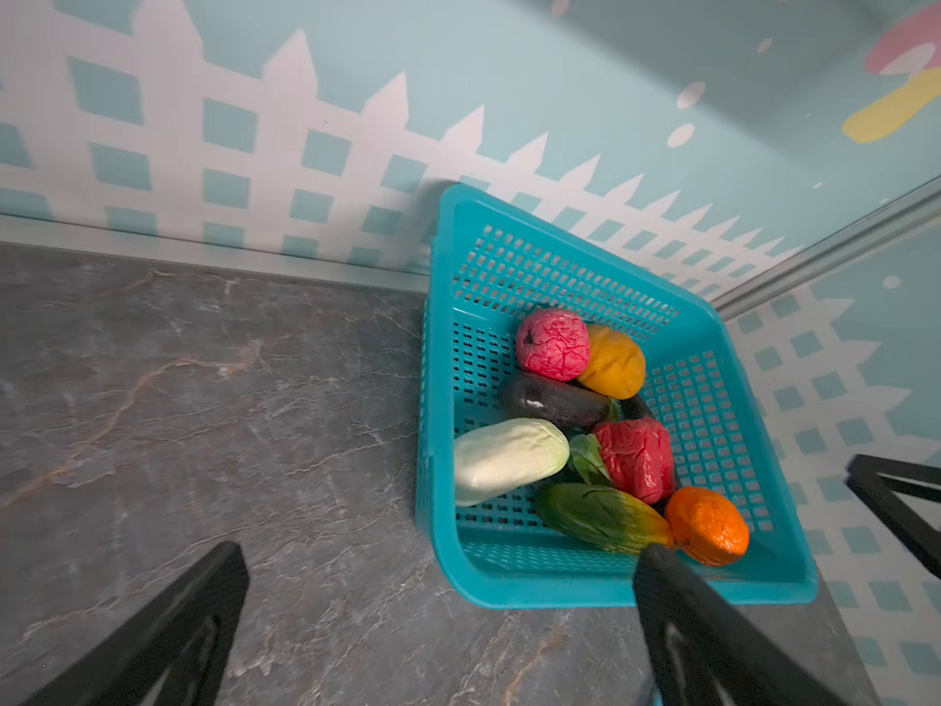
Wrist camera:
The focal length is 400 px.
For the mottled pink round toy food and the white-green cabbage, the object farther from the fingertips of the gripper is the mottled pink round toy food.
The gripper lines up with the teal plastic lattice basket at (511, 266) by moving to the right.
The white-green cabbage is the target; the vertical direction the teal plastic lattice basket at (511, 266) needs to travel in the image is down.
